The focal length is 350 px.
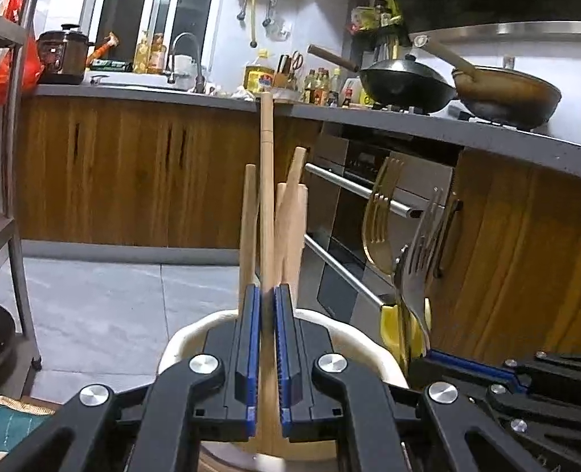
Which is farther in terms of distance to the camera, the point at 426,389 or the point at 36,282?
the point at 36,282

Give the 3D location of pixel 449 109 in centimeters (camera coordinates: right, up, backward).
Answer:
(62.9, 48.0, -120.4)

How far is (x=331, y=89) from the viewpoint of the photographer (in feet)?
5.627

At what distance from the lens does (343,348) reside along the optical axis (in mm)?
126

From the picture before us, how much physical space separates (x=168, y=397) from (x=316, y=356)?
0.039 metres

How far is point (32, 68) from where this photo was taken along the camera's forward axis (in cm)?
90.2

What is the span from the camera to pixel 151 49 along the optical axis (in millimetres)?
1696

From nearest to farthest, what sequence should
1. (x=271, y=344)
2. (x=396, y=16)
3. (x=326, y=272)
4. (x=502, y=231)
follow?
(x=271, y=344), (x=502, y=231), (x=326, y=272), (x=396, y=16)

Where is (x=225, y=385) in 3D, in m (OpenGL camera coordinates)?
(-0.015, -0.036, -0.077)

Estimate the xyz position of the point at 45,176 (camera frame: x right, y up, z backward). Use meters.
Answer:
(-1.031, 0.237, -1.208)

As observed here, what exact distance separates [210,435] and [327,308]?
96.4 cm

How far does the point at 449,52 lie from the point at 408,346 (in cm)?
68.5

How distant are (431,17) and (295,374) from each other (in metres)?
1.496

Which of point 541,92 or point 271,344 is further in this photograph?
point 541,92

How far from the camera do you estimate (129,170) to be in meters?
1.345

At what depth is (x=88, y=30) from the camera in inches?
60.18

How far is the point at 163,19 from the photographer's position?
170.7cm

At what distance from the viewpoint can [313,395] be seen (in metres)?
0.075

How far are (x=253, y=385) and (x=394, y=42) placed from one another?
1698 millimetres

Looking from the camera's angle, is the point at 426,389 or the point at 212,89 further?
the point at 212,89

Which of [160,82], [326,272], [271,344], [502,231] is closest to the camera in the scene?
[271,344]

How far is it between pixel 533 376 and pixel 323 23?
2.005 metres

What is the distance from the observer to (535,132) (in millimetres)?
829
